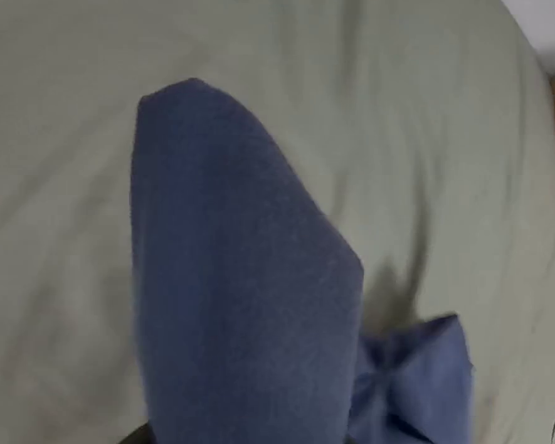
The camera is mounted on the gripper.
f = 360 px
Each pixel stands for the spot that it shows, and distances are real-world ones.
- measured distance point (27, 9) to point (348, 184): 279mm
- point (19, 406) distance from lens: 145mm
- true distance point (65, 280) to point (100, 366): 54mm
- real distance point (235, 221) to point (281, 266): 12mm
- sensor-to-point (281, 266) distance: 68mm
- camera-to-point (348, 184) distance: 296mm
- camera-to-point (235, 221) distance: 69mm
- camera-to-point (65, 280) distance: 173mm
